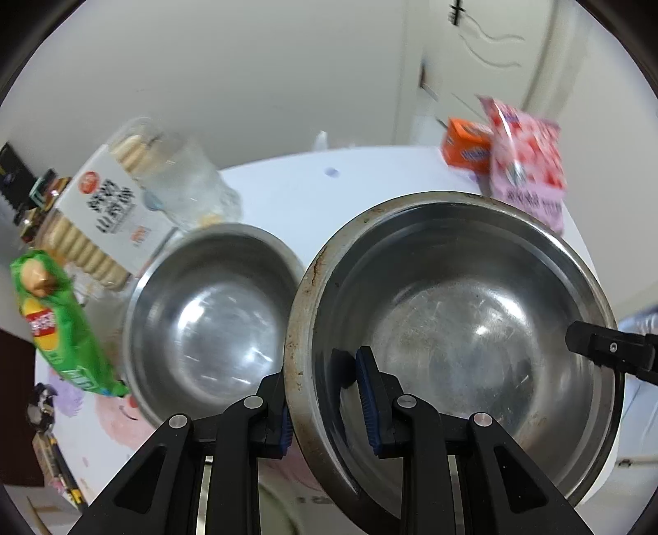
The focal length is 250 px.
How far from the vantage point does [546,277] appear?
0.117 metres

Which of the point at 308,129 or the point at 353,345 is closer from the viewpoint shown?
the point at 353,345

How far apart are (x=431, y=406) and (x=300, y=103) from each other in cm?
92.0

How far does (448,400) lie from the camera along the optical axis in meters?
0.122

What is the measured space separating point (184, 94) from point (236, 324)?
0.847m

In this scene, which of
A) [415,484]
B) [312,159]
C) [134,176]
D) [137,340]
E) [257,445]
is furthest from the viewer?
[312,159]

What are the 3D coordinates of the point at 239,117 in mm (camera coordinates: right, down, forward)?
(-320, -600, 699)

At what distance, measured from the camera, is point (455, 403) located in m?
0.120

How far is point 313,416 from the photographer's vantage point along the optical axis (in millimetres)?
74

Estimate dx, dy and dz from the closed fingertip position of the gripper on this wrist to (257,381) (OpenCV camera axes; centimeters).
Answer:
(-6.2, 4.4, 6.9)

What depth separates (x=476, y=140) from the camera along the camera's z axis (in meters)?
0.232

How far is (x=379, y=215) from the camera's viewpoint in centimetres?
11.6

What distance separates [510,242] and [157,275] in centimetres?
28.3

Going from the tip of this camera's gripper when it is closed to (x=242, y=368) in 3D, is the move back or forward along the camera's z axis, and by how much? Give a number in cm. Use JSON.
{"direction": "forward", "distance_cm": 7.4}

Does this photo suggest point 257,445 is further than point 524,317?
No

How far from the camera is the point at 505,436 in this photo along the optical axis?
0.168ft

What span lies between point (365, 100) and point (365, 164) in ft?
2.120

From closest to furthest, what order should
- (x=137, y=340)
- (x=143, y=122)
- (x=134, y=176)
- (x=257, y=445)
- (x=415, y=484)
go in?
(x=415, y=484) < (x=257, y=445) < (x=137, y=340) < (x=134, y=176) < (x=143, y=122)

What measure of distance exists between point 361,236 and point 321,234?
0.474 ft

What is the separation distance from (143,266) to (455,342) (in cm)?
32.6

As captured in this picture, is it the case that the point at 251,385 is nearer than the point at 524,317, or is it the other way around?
the point at 524,317

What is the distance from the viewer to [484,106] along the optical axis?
0.190 meters

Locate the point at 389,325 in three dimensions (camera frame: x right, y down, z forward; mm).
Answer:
(33, 20, 139)

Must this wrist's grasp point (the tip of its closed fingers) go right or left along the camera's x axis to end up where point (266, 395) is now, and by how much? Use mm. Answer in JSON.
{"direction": "left", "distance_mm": 22}

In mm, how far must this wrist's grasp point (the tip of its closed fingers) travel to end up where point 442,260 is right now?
85

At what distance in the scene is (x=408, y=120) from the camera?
2.542 feet

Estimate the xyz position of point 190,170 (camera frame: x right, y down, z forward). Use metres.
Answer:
(-0.123, -0.103, 0.181)
